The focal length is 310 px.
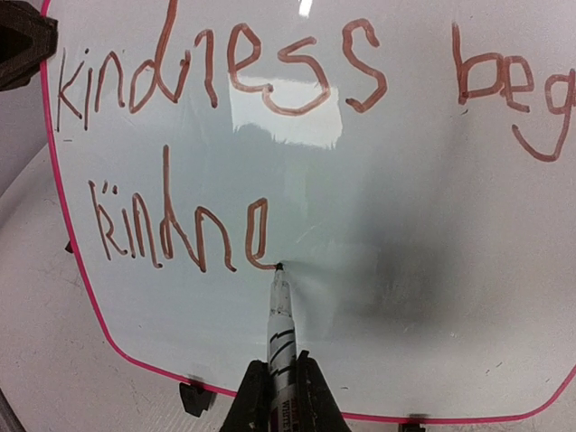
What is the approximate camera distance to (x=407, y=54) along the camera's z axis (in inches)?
3.78

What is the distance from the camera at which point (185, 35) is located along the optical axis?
111mm

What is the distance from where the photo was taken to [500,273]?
117 mm

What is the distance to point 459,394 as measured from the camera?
0.495 feet

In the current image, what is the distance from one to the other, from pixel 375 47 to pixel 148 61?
9.7 centimetres

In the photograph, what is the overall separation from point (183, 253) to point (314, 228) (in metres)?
0.071

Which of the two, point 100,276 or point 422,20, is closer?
point 422,20

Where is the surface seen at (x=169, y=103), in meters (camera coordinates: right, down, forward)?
(-0.052, -0.050, 0.124)

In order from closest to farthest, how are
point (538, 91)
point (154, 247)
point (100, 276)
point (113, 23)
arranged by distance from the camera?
point (538, 91)
point (113, 23)
point (154, 247)
point (100, 276)

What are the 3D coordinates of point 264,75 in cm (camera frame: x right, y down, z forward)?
(-0.9, -5.4, 11.1)

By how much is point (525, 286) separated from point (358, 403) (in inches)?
4.78

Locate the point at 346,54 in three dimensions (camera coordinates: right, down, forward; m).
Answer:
(0.022, -0.058, 0.102)

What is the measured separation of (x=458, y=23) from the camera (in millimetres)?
86

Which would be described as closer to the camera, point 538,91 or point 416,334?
point 538,91

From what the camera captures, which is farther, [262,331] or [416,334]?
[262,331]

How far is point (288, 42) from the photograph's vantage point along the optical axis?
104mm

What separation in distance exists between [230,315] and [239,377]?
0.055m

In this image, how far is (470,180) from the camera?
0.107 m

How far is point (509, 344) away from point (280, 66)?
17.8cm

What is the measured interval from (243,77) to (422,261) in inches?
4.18

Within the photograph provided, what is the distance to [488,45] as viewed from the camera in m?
0.086

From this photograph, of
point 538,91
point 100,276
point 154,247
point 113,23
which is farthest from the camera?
point 100,276

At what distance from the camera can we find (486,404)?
15.1 cm
